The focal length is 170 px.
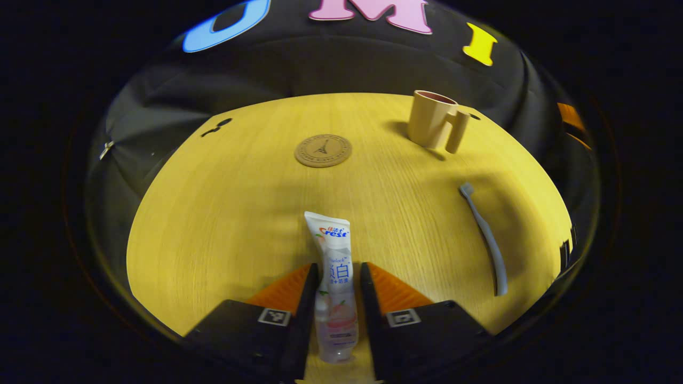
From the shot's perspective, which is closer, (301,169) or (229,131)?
(301,169)

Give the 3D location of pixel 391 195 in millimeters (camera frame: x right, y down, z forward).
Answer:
(58, -2, 193)

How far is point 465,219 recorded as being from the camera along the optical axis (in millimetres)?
166

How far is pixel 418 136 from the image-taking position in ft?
0.834

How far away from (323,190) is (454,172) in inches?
7.83

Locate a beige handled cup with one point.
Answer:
[429, 120]

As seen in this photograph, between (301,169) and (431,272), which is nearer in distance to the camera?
(431,272)

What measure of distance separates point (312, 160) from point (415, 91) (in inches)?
8.54

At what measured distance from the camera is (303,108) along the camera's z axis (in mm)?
383

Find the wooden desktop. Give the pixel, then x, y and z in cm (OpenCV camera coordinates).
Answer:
(213, 214), at (-16.9, 2.5, 17.8)

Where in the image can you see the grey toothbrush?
[497, 261]

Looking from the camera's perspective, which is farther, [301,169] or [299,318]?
[301,169]

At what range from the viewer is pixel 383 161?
0.232 metres

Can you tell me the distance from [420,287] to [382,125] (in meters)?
0.318

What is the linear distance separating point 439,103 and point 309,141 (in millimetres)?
222

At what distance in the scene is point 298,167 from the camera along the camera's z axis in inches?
9.00

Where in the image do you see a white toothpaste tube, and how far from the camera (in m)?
(333,250), 0.133 m

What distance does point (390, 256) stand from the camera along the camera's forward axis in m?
0.147

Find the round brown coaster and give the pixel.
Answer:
(323, 151)

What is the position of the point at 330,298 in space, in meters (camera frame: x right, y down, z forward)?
(-0.009, 0.087, 0.108)

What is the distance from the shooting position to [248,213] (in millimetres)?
180

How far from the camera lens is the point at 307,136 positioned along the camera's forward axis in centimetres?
28.2
